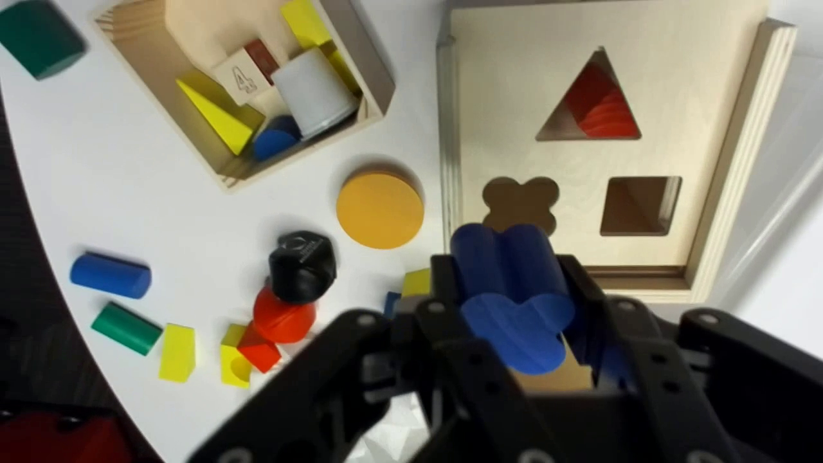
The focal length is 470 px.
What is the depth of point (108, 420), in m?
1.773
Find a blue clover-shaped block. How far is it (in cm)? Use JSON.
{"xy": [514, 322], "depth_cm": 14.0}
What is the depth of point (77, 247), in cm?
44.8
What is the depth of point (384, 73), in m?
0.328
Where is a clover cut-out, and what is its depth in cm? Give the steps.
Location: (521, 202)
Edge pixels: (483, 202), (551, 207)
Apparent size = sqrt((551 - 483)**2 + (207 - 202)**2) = 68 px
True size ~ 3.5 cm
Distance = focal length * true size / apparent size = 470 * 3.5 / 68 = 24.2 cm
